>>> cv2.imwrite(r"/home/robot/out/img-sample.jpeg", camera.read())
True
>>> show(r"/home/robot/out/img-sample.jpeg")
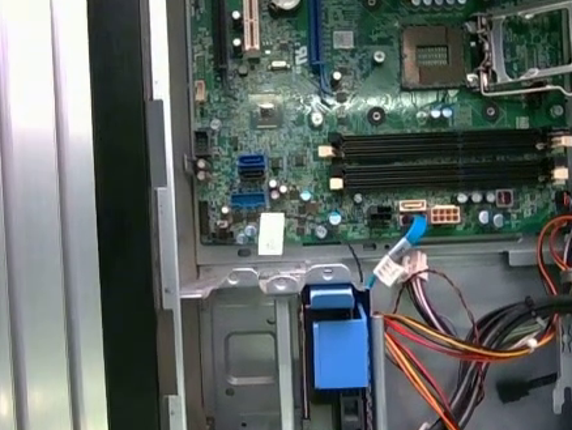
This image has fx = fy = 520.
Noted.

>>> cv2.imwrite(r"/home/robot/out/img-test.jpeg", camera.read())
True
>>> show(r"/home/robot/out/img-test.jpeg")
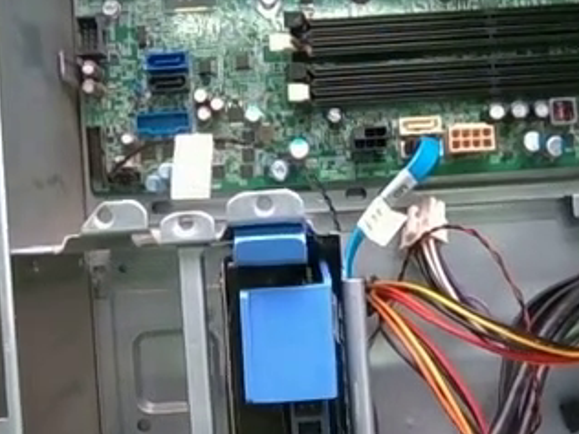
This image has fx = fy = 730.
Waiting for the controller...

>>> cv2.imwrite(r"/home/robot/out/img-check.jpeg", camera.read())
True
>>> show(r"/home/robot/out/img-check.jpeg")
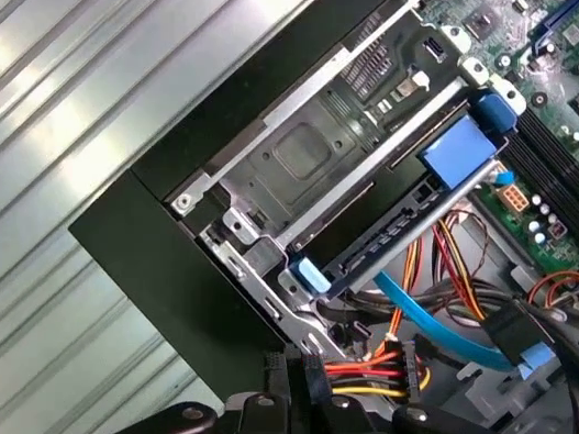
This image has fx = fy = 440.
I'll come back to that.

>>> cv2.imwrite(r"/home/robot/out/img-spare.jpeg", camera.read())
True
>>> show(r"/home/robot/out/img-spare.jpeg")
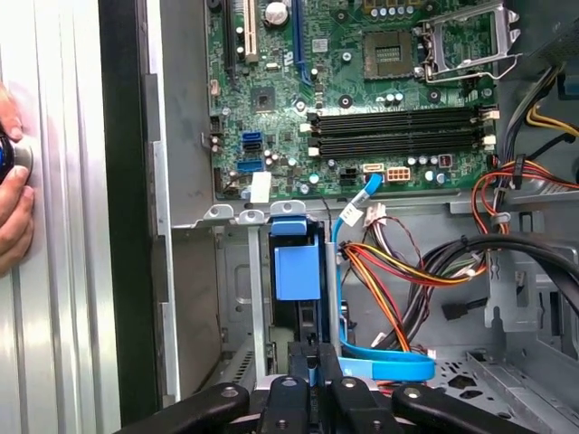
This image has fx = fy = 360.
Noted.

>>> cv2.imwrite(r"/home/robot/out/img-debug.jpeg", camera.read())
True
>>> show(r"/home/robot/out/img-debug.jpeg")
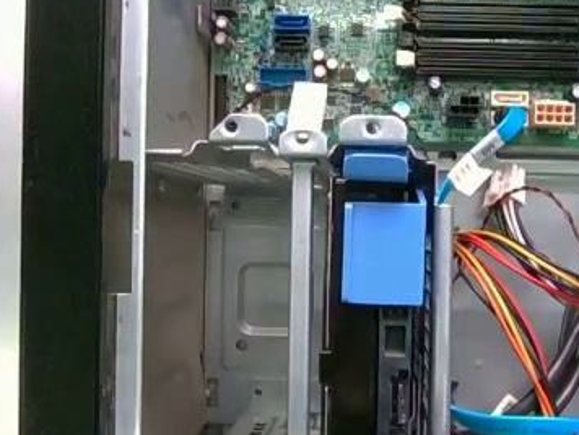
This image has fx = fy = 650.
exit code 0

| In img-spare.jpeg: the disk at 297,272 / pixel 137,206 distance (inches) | 3 |
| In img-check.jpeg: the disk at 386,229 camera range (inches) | 8 |
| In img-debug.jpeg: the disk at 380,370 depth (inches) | 7 |
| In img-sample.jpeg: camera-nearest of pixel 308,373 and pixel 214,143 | pixel 308,373 |
